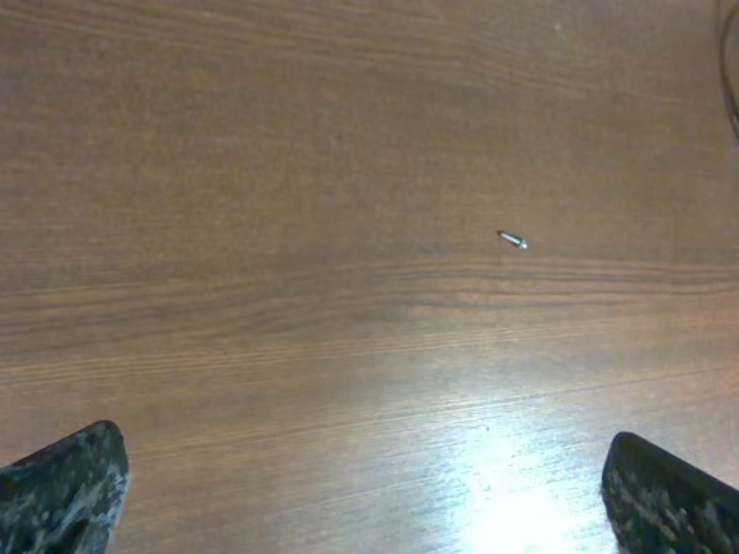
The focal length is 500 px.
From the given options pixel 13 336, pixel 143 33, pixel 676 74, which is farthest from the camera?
pixel 676 74

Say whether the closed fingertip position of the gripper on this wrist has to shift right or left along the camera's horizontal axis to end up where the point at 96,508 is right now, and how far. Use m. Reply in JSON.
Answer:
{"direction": "left", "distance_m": 0.046}

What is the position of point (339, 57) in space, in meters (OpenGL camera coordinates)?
(-0.020, 0.144, -0.327)

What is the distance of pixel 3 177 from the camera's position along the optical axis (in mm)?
254

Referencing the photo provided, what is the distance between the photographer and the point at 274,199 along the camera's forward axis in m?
0.307

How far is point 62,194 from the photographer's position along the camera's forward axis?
26.4 cm

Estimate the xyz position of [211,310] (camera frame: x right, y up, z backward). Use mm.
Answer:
(-91, -19, -291)

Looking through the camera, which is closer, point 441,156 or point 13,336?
point 13,336

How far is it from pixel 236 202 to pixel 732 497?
27.5cm

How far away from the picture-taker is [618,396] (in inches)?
16.20

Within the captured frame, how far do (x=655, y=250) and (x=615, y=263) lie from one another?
51 millimetres

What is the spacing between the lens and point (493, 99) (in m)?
0.374

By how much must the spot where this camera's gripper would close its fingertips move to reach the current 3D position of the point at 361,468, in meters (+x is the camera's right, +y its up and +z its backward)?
(-0.006, -0.090, -0.227)

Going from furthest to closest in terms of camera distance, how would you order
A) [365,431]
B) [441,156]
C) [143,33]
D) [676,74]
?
1. [676,74]
2. [441,156]
3. [365,431]
4. [143,33]

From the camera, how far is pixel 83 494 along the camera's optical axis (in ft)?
0.264

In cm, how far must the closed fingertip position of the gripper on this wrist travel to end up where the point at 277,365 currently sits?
21.7

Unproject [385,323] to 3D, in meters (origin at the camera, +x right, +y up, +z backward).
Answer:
(0.011, -0.031, -0.333)

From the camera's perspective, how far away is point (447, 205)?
0.355 metres

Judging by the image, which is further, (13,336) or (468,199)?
(468,199)

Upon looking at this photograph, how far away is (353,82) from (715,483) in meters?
0.310

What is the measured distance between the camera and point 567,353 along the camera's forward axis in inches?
15.43

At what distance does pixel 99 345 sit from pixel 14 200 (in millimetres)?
85

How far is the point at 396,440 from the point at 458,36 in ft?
0.955

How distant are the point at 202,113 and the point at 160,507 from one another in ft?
0.738

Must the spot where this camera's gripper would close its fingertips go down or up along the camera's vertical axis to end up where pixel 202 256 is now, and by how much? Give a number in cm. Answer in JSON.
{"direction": "up", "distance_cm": 4.6}

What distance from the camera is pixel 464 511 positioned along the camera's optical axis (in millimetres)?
351

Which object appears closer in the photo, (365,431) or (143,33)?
(143,33)
